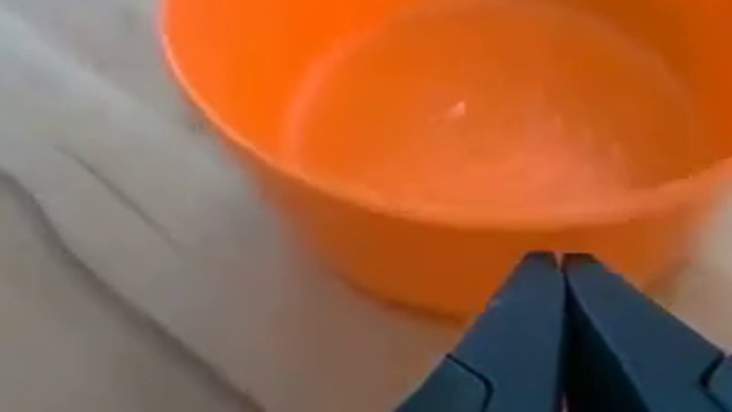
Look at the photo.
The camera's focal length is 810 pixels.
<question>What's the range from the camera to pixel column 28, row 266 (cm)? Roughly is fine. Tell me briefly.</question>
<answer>Looks like 17 centimeters.</answer>
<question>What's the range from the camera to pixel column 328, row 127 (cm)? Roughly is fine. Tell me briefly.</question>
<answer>Looks like 18 centimeters.</answer>
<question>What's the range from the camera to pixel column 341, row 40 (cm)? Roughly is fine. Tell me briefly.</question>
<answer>Looks like 19 centimeters.</answer>
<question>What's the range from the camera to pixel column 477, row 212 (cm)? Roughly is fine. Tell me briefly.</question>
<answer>Looks like 16 centimeters.</answer>
